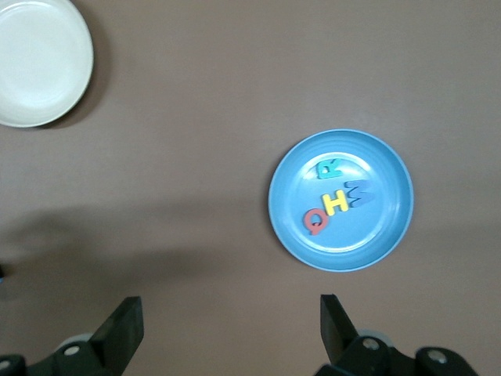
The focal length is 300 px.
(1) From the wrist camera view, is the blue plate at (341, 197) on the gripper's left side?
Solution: No
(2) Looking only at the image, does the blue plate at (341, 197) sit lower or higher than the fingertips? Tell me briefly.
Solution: The blue plate at (341, 197) is higher in the image.
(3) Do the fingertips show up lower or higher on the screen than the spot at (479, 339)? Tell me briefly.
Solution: The fingertips are higher in the photo.
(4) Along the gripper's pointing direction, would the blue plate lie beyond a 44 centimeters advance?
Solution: No
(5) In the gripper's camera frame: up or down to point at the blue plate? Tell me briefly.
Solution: Up, in its own frame.
